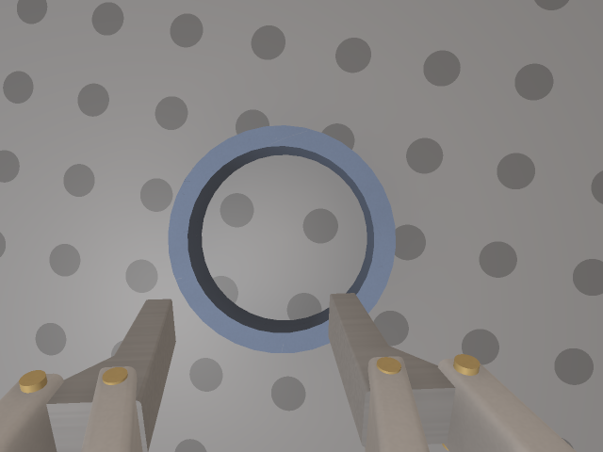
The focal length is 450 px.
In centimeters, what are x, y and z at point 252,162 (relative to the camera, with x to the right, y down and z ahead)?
(-2.3, -2.9, 20.8)

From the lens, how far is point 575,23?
0.204 m

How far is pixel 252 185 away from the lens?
0.208 m

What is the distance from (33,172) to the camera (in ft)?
0.690

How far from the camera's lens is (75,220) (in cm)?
21.0

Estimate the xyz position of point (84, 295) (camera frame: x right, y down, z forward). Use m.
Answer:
(-0.105, 0.033, 0.210)

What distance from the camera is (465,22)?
205mm

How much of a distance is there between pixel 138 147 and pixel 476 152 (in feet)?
0.503

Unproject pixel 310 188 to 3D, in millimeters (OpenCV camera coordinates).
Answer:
(4, -17, 207)

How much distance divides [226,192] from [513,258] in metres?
0.130

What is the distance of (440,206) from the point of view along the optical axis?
206 mm

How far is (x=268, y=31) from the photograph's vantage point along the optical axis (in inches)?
8.15

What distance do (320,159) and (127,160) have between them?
92mm

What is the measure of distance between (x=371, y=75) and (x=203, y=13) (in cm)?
8.3

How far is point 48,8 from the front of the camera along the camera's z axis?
210 mm

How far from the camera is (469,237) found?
20.5cm
